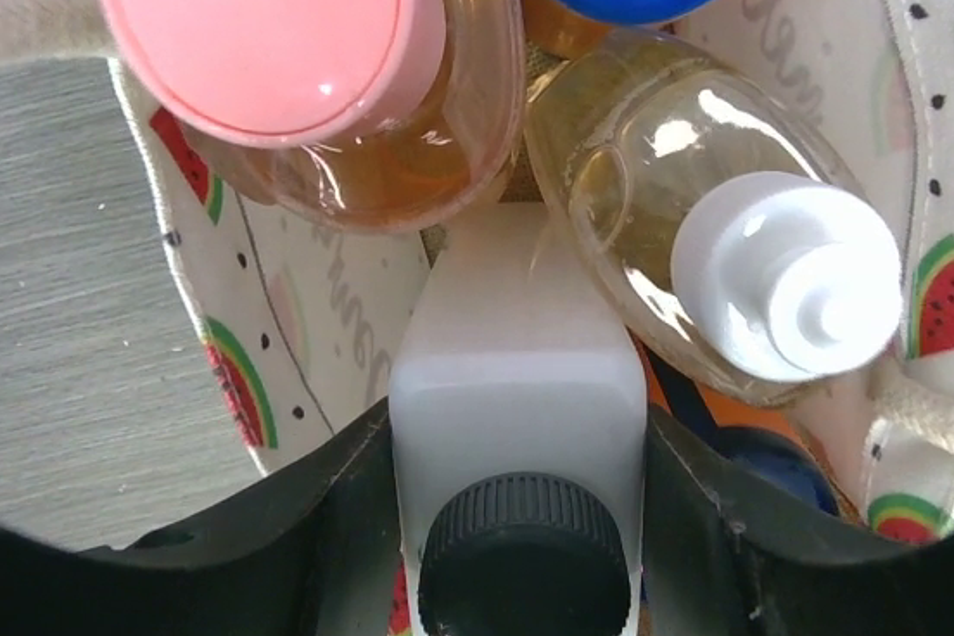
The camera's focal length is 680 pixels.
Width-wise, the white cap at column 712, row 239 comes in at 33 millimeters.
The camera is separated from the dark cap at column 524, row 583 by 108 millimeters.
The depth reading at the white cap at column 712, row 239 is 102 millimeters.
